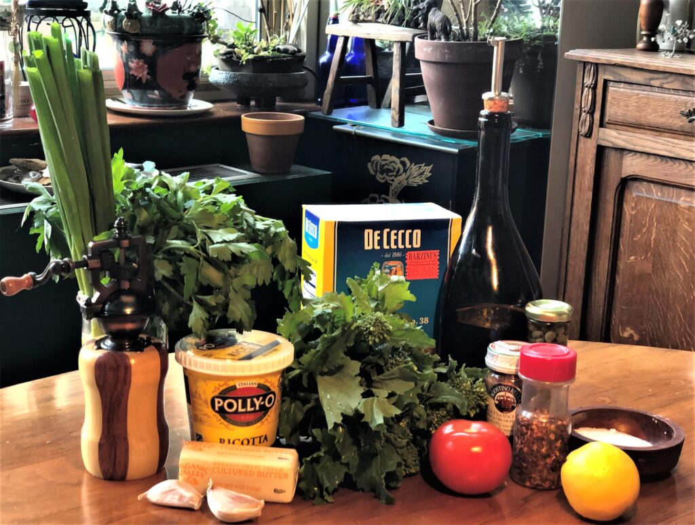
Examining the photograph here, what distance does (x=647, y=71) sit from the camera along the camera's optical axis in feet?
6.94

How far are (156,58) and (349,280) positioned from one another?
1587mm

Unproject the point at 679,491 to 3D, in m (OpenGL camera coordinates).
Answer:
(0.33, -0.23, -0.83)

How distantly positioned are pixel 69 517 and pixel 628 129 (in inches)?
72.5

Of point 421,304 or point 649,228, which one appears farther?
point 649,228

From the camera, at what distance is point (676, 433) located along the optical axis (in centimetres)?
88

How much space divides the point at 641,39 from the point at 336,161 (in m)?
0.97

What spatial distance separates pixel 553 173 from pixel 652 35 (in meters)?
0.46

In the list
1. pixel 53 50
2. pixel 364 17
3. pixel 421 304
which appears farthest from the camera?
pixel 364 17

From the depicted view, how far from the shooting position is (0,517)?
29.8 inches

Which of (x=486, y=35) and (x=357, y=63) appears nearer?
(x=486, y=35)

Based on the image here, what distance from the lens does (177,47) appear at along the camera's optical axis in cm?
229

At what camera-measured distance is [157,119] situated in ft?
7.64

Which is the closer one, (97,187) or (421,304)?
(97,187)

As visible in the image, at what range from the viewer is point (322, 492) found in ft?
2.61

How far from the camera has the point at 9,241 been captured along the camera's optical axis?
1794 millimetres

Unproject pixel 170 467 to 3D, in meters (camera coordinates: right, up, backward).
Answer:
(-0.18, -0.21, -0.85)

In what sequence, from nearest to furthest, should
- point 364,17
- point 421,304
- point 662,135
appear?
point 421,304 → point 662,135 → point 364,17

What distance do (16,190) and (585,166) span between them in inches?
57.9

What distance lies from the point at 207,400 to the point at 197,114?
1752 mm

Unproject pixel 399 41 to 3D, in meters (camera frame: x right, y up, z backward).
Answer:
(0.15, 0.62, -2.35)

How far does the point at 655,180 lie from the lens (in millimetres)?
2164

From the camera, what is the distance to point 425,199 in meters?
2.33
